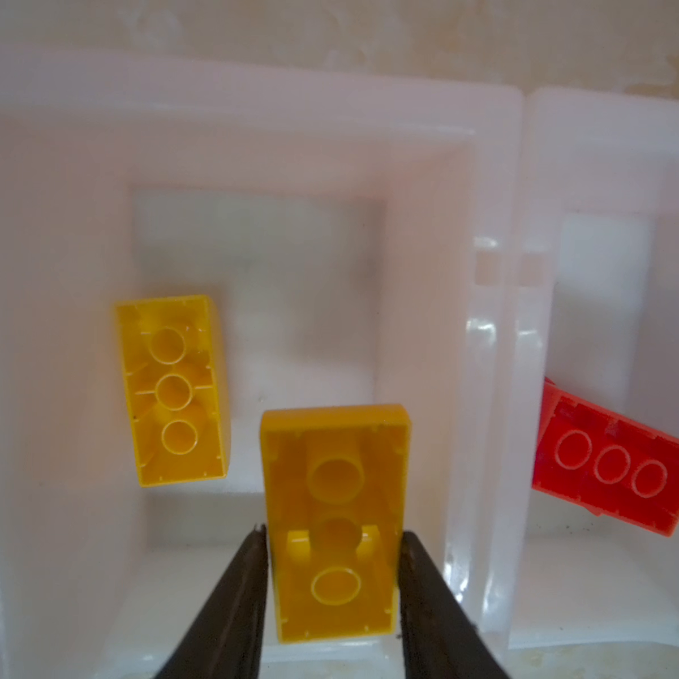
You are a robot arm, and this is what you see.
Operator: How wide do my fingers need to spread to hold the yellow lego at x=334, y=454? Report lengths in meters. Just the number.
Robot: 0.031
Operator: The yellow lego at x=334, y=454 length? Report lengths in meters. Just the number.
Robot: 0.058
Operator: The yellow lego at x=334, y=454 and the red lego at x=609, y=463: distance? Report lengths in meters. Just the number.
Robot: 0.106
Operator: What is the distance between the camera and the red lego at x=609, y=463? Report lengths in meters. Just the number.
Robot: 0.129
